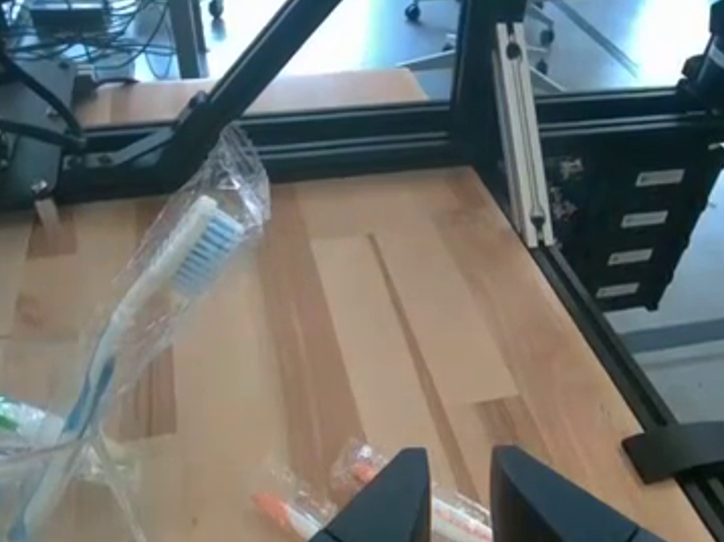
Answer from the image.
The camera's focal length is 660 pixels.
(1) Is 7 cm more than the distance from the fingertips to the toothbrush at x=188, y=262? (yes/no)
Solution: No
